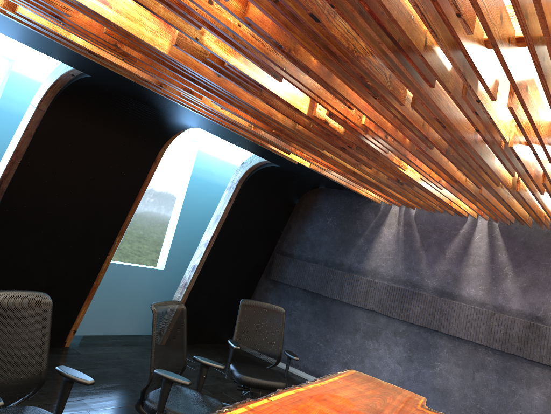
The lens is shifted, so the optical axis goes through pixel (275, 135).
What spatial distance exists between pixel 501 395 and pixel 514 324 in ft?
2.88

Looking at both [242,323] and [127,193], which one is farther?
[127,193]

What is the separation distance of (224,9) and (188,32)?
0.50 meters

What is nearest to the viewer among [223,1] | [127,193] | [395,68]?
[223,1]

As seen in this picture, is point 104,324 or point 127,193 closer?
point 127,193

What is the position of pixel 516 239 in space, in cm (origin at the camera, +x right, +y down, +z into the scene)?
(326, 139, 640)

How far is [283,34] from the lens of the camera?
2535 millimetres

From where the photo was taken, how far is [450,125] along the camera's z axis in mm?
3265

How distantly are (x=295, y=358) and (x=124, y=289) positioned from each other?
135 inches

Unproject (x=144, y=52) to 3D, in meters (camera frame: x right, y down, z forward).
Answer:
(-0.90, -0.58, 3.24)

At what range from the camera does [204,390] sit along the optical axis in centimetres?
579

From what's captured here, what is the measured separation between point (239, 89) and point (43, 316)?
2.07 meters

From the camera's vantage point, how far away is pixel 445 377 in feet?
20.9

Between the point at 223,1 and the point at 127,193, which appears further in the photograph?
the point at 127,193

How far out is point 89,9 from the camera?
108 inches

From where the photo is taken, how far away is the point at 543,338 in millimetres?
5855

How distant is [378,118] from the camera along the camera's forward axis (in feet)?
11.4

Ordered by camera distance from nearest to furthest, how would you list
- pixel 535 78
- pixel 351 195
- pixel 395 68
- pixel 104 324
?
pixel 395 68
pixel 535 78
pixel 104 324
pixel 351 195

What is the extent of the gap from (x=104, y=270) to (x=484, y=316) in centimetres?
507

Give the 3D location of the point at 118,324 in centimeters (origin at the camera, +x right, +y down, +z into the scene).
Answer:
(-241, 289, 724)

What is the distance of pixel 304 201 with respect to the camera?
338 inches

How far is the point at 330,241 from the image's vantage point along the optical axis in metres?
8.01

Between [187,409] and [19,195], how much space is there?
2.96 m
